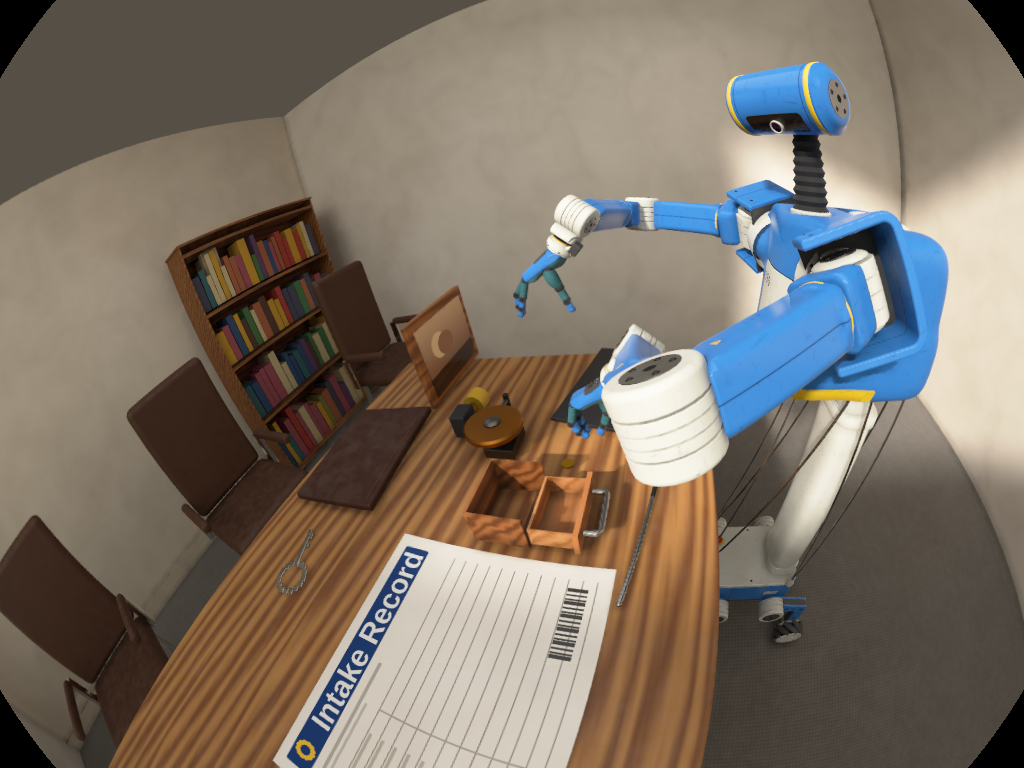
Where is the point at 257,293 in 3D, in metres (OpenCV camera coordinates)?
(-2.104, -0.748, 2.392)

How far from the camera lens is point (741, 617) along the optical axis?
100.0cm

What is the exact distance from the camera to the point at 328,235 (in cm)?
304.8

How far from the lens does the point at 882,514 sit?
1.015 m

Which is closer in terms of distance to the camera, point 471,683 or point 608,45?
point 471,683

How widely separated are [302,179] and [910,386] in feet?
13.786

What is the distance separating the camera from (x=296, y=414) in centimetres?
251.7

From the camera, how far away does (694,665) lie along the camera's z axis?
445 millimetres

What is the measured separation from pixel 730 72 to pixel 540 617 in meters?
2.903

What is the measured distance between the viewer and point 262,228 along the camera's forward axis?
2274 mm

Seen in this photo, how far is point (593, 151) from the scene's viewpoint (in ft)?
6.650

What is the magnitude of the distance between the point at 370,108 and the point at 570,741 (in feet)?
11.917

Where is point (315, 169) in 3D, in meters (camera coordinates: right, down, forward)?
(-1.878, -2.050, 2.652)

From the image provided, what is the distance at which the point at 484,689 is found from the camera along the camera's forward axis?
19.65 inches

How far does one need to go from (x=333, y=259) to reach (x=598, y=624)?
3.717m

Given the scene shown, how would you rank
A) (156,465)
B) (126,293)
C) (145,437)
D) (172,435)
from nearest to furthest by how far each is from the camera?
(145,437)
(172,435)
(126,293)
(156,465)

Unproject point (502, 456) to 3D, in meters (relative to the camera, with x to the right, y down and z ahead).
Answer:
(-0.028, 0.213, 1.042)

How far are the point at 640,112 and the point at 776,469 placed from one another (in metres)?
2.307

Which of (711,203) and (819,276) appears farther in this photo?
(711,203)

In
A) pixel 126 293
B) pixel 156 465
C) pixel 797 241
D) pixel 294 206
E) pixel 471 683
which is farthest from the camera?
pixel 294 206

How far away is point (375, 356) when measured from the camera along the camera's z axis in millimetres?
2111

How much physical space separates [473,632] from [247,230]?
9.289 feet

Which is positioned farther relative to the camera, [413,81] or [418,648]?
[413,81]
